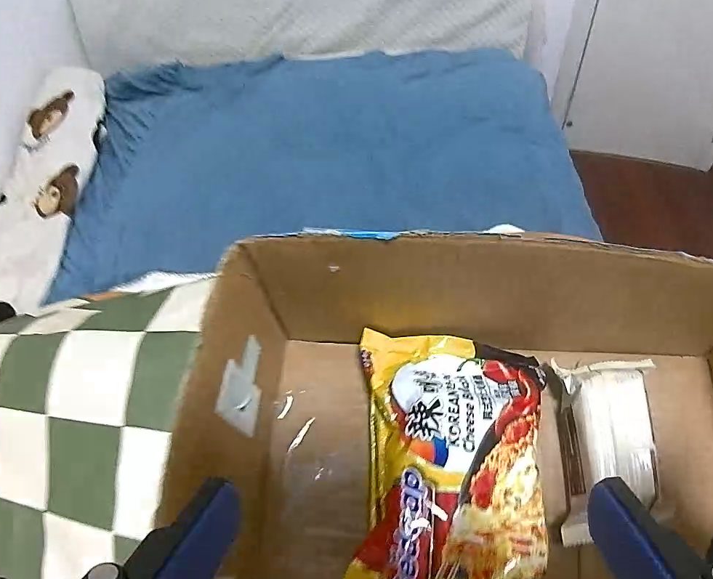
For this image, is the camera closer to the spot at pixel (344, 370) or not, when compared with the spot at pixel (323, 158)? yes
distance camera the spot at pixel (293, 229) ~898 mm
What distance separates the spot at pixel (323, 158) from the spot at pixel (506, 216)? ~439 mm
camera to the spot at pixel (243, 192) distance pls ~973 mm
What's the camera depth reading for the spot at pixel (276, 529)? ~248 mm
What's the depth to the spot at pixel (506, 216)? ~867 mm
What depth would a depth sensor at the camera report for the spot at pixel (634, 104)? ~1479 mm
